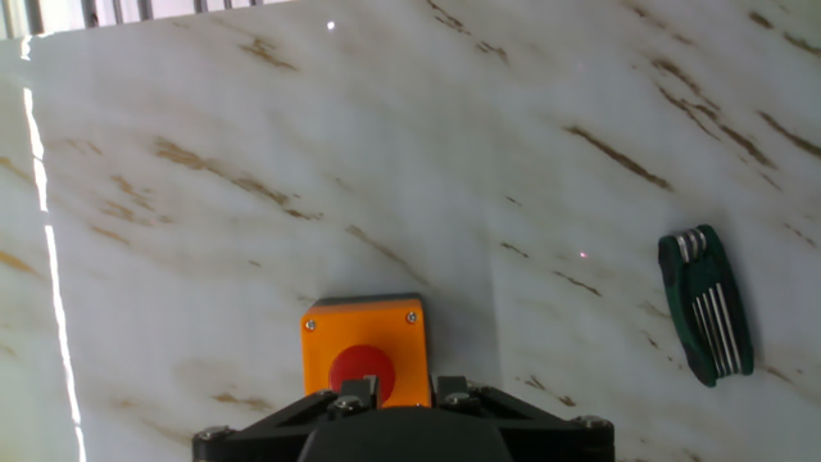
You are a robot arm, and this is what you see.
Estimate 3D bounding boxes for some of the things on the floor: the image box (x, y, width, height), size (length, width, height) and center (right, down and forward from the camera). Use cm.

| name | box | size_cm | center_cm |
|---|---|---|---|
| green hex key set | [658, 225, 95, 163] | [10.6, 4.8, 2.2] | [20.6, 5.1, 41.2] |

